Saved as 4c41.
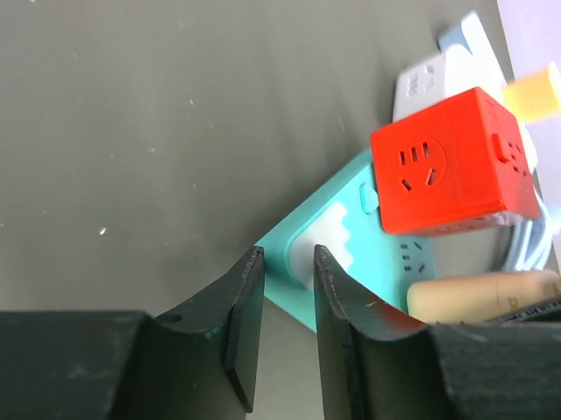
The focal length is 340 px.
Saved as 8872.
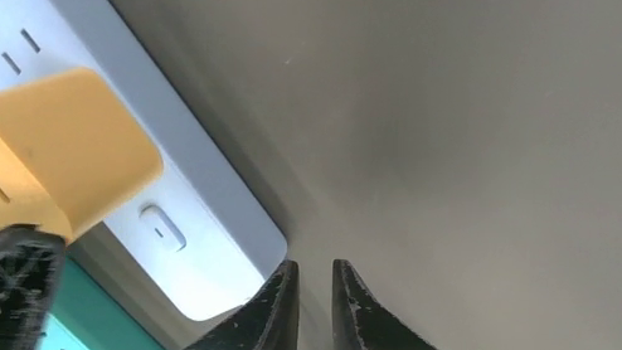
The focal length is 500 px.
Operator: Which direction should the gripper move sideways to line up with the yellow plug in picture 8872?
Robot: left
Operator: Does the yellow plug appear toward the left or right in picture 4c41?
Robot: right
